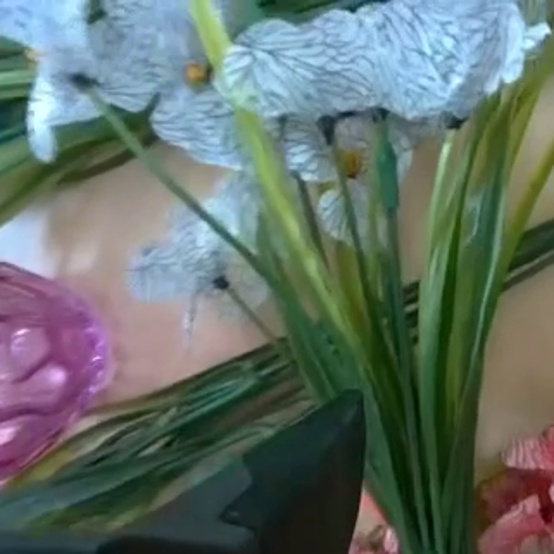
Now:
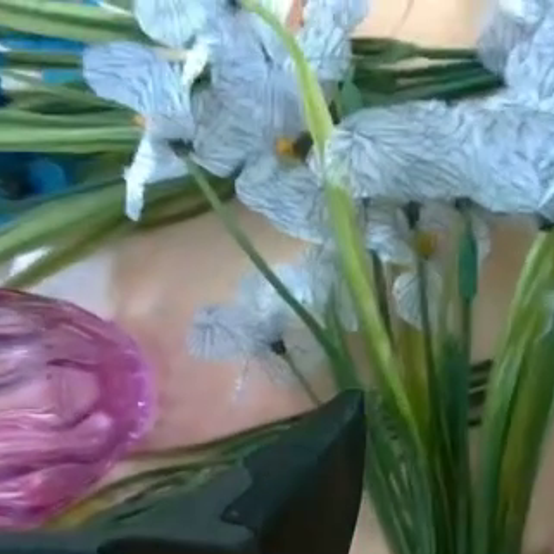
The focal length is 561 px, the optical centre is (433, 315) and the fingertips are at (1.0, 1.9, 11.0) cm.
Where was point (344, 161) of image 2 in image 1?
[248, 79]
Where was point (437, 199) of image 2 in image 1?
[349, 111]
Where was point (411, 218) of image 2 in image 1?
[326, 133]
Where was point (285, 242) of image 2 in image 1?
[207, 172]
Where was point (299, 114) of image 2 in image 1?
[199, 36]
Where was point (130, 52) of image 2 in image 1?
out of view
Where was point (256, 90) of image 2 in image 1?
[154, 16]
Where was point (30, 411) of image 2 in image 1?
out of view
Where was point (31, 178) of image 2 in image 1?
out of view
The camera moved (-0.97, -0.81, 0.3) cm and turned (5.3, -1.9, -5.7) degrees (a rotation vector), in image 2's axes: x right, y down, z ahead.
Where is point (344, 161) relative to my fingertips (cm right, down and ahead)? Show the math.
Match in image 1: (248, 79)
Lens distortion: small
With the camera's turn undone = (248, 79) rotated by (-5.3, 1.9, 5.7) degrees = (295, 124)
Parallax in x = 295 − 344 = -49 px
Pixels from centre = 295 − 433 = -138 px
Depth = (focal length × move right − pixels from centre × move ahead) ÷ parallax = (561 × (-0.97) − (-138) × 0.3) ÷ (-49) = (-544.17 − (-41.4)) ÷ (-49) = -502.77 ÷ (-49) = 10.3 cm
Right of the camera = (x − centre x) × depth ÷ focal length = (344 − 433) × 10.3 ÷ 561 = -1.6 cm
Down from the camera = (y − centre y) × depth ÷ focal length = (161 − 315) × 10.3 ÷ 561 = -2.8 cm
From the fingertips = (right, down, depth) − fingertips = (-1.6, -2.8, 10.3) − (1.0, 1.9, 11.0) = (-2.6, -4.7, -0.7) cm
Would the fingertips close on that exact spot? no
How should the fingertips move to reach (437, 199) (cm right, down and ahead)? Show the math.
Match in image 1: (349, 111)
Lens distortion: small
With the camera's turn undone = (349, 111) rotated by (-5.3, 1.9, 5.7) degrees = (388, 162)
Parallax in x = 388 − 437 = -49 px
Pixels from centre = 388 − 433 = -45 px
Depth = (focal length × move right − pixels from centre × move ahead) ÷ parallax = (561 × (-0.97) − (-45) × 0.3) ÷ (-49) = (-544.17 − (-13.5)) ÷ (-49) = -530.67 ÷ (-49) = 10.8 cm
Right of the camera = (x − centre x) × depth ÷ focal length = (437 − 433) × 10.8 ÷ 561 = 0.1 cm
Down from the camera = (y − centre y) × depth ÷ focal length = (199 − 315) × 10.8 ÷ 561 = -2.2 cm
From the fingertips = (right, down, depth) − fingertips = (0.1, -2.2, 10.8) − (1.0, 1.9, 11.0) = (-0.9, -4.1, -0.2) cm
Would the fingertips close on that exact spot? no
